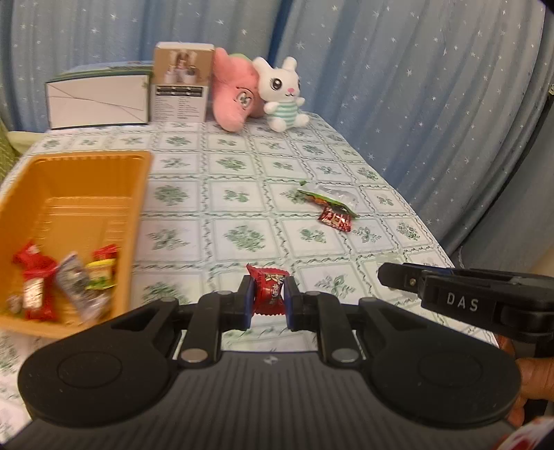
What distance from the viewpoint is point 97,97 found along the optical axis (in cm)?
43.6

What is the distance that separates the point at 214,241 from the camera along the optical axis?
1.073 ft

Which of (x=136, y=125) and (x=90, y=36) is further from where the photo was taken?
(x=90, y=36)

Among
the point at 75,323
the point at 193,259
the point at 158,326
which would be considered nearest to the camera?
the point at 158,326

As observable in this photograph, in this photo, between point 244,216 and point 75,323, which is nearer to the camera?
point 75,323

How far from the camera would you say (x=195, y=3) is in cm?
58.0

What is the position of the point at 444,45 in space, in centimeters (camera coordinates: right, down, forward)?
(62.3, -62.3, 60.6)

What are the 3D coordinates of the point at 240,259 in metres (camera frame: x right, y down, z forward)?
(-0.037, 0.050, 0.315)

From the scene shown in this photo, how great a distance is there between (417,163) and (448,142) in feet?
0.604

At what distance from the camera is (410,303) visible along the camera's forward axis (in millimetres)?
312

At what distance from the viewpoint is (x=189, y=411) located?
0.133 feet

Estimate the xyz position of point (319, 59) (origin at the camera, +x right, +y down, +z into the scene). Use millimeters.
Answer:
(153, -497, 687)

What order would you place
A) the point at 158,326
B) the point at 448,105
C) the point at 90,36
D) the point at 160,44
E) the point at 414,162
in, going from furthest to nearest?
the point at 414,162 → the point at 448,105 → the point at 90,36 → the point at 160,44 → the point at 158,326

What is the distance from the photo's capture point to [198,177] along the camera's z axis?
1.358 feet

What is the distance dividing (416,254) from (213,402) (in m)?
0.438

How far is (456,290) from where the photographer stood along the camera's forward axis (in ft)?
0.334

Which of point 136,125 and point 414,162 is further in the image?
point 414,162

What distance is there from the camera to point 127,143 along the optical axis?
44.9 cm

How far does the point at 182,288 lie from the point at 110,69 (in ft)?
1.824

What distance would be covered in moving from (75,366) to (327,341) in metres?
0.071

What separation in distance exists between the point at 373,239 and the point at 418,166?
2.754 ft

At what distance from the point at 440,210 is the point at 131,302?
4.225ft

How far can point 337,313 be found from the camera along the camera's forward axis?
8.5 centimetres
